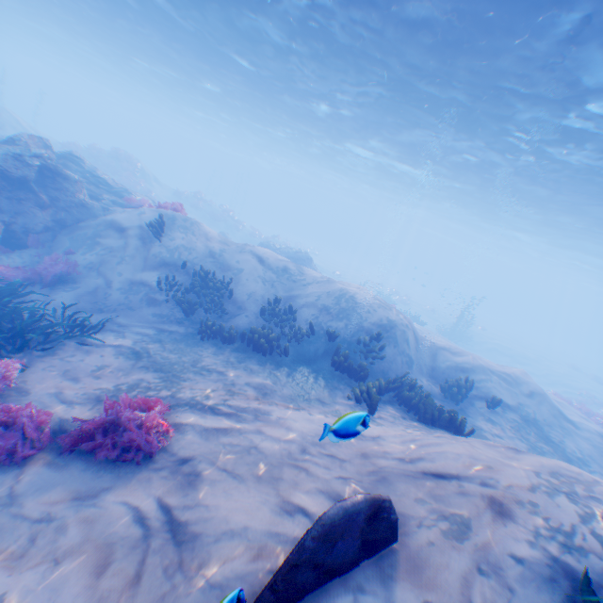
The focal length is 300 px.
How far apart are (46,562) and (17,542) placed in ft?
1.71

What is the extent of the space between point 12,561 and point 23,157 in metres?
12.5

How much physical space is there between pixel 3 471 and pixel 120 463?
147 cm

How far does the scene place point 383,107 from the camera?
1819cm

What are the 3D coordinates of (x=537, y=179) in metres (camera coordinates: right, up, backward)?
(15.45, 7.99, -19.73)

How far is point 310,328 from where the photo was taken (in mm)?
10367

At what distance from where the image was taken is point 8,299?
8281mm

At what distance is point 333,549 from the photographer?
303 cm

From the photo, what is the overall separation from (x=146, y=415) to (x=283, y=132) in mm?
36012

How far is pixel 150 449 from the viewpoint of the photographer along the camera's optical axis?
475cm

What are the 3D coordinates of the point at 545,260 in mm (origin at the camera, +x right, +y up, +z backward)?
(41400, 6967, -51250)

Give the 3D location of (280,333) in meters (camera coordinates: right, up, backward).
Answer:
(-0.76, -1.13, -10.79)

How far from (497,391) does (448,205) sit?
3352 cm

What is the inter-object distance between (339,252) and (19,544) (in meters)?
70.1

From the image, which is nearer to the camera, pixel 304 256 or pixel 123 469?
pixel 123 469

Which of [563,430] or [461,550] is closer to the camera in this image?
[461,550]

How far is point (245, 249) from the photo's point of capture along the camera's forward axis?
13344 millimetres

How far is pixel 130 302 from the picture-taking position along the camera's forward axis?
34.7ft

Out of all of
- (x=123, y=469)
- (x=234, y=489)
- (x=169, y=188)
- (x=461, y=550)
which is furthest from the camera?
(x=169, y=188)

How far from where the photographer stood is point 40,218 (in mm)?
11164

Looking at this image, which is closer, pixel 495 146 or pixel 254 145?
pixel 495 146

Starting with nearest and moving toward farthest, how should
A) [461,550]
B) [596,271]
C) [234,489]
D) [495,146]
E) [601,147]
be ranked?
[461,550], [234,489], [601,147], [495,146], [596,271]

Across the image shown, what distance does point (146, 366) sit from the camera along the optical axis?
7.75 m
